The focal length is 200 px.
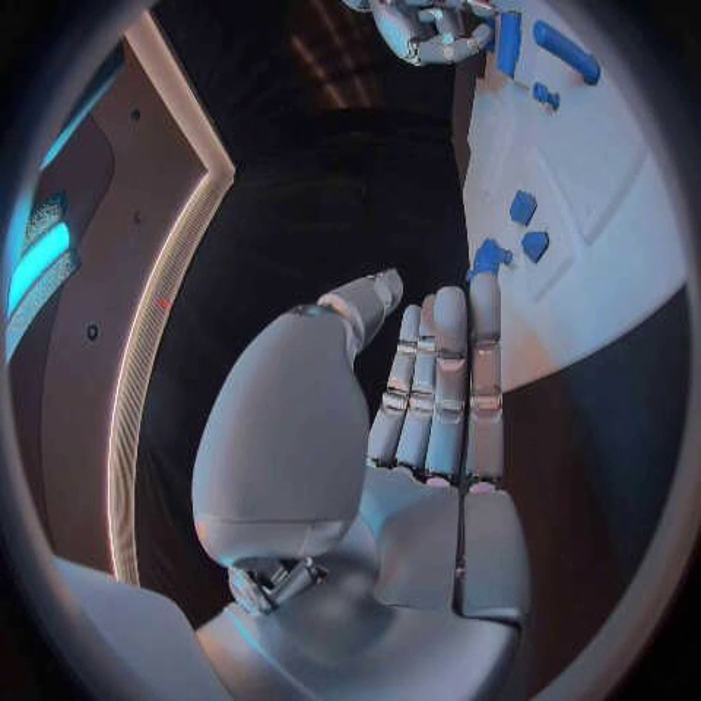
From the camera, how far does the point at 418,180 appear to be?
1.00 meters

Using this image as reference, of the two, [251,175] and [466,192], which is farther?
[251,175]

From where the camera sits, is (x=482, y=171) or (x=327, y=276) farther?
(x=327, y=276)

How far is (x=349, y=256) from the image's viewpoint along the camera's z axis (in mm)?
966

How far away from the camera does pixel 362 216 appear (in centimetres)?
101.2

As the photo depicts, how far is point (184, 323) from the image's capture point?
1133mm

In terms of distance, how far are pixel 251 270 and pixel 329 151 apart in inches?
37.93

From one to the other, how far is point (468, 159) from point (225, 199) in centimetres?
202.4

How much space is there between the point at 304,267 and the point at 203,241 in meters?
1.16

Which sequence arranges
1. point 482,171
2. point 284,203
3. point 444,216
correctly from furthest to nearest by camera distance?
point 284,203
point 444,216
point 482,171

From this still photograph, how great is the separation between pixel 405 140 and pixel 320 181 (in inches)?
26.65

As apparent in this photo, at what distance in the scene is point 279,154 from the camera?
1402 millimetres

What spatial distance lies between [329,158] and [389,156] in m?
0.45

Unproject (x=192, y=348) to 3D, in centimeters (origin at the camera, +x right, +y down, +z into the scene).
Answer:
(-106.6, -0.3, 105.8)

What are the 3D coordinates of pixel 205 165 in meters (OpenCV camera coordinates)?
(-1.430, -1.428, 1.275)

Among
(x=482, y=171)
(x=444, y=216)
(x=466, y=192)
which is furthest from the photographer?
(x=444, y=216)

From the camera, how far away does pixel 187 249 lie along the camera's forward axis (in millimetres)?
1287

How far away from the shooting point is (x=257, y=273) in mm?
1071

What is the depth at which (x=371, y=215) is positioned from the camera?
1001 millimetres

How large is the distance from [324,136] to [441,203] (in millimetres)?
1129

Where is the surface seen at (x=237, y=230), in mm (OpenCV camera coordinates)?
(-872, -723, 1246)

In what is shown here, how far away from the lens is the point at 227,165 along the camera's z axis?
1.47 m
